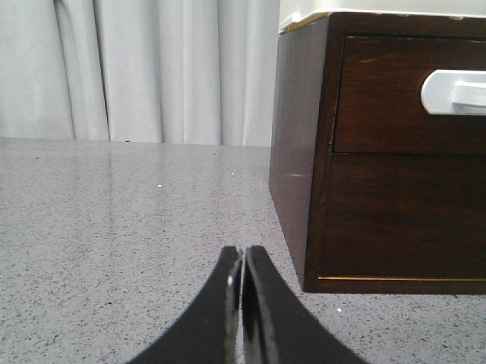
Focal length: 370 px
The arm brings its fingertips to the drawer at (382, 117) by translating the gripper 4.0 in right, 0.4 in up and 6.4 in forward.
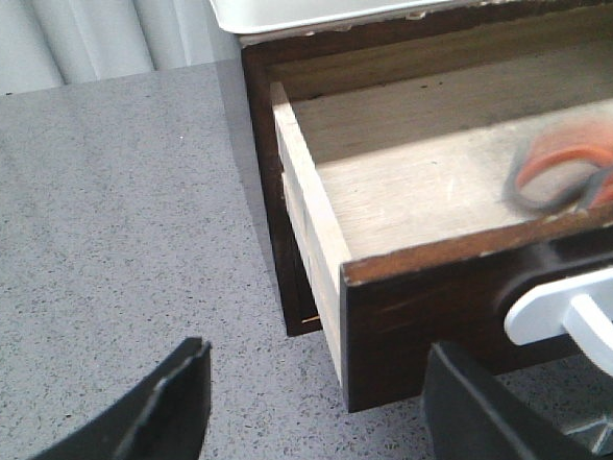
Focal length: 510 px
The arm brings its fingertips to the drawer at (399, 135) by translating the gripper 2.1 in right, 0.7 in up and 8.3 in forward.
